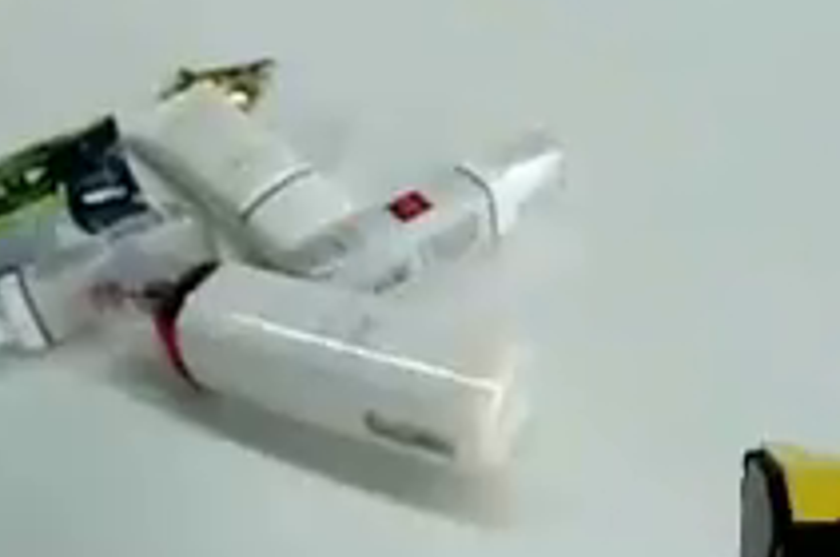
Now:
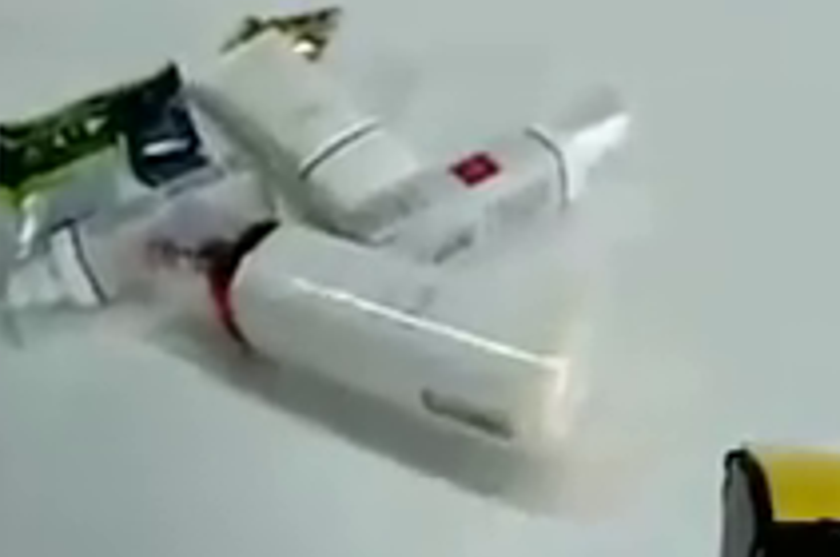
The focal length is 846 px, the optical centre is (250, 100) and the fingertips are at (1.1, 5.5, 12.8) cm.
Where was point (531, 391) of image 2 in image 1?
[471, 412]
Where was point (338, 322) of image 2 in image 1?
[280, 354]
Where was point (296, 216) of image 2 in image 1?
[237, 257]
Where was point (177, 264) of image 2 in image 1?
[122, 305]
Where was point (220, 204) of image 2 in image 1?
[162, 248]
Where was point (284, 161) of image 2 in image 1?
[223, 206]
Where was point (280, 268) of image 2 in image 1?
[223, 306]
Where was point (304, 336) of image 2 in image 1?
[248, 368]
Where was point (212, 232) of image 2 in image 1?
[156, 275]
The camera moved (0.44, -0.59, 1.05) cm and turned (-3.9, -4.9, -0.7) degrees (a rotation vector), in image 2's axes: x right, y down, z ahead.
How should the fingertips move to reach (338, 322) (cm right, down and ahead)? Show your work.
In image 1: (280, 354)
Lens distortion: small
Corrected for the turn = (280, 354) rotated by (3.9, 4.9, 0.7) degrees = (349, 295)
Parallax in y = 295 - 322 = -27 px
Pixels from centre = 295 - 100 = 195 px
Depth = (focal length * move down - pixels from centre * move ahead) / parallax = (846 * (-0.59) - 195 * 1.05) / (-27) = (-499.14 - 204.75) / (-27) = -703.89 / (-27) = 26.1 cm
Right of the camera ~ 2.8 cm
Down from the camera ~ 7.1 cm
From the fingertips = (right, down, depth) - fingertips = (2.8, 7.1, 26.1) - (1.1, 5.5, 12.8) = (1.7, 1.6, 13.3) cm
Would the fingertips close on that exact spot? no
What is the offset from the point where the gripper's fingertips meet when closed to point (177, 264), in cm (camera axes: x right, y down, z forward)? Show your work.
In image 1: (122, 305)
Lens distortion: too large to triangulate
Depth ~ 34.6 cm
Right of the camera = (x - centre x) * depth / focal length = (177 - 250) * 34.6 / 846 = -3.0 cm
Down from the camera = (y - centre y) * depth / focal length = (264 - 100) * 34.6 / 846 = 6.7 cm
From the fingertips = (right, down, depth) - fingertips = (-3.0, 6.7, 34.6) - (1.1, 5.5, 12.8) = (-4.1, 1.2, 21.8) cm
Would the fingertips close on that exact spot? no
